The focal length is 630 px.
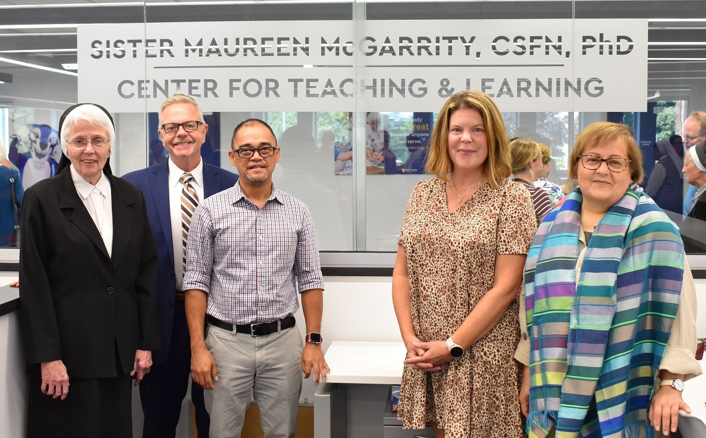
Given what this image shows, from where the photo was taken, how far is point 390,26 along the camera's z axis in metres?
3.95

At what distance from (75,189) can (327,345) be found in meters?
1.78

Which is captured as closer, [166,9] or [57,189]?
[57,189]

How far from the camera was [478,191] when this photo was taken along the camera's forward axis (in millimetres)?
2163

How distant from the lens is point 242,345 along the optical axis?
2.46m

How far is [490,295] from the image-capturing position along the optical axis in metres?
2.06

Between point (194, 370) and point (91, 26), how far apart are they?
107 inches

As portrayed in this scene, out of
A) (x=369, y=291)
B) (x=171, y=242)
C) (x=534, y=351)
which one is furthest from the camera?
(x=369, y=291)

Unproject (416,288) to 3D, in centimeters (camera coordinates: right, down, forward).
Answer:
(22, 25, 224)

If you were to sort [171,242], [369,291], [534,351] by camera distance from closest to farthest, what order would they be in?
[534,351]
[171,242]
[369,291]

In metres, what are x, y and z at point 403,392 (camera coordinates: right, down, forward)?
(0.18, 0.62, 2.27)

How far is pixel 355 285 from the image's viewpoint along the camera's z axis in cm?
357

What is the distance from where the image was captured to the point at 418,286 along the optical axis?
2.23 m

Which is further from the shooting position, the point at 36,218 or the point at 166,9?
the point at 166,9

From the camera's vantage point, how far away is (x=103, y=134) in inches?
89.7

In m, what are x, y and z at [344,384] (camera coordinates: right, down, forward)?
(-0.05, 0.92, 3.49)

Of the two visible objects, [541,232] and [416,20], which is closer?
[541,232]

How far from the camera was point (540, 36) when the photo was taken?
12.8 ft

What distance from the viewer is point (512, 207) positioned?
210 cm

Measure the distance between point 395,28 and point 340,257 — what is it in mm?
1474

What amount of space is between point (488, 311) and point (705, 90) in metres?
2.75

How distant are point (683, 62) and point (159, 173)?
10.4 feet

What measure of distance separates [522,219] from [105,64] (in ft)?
10.3
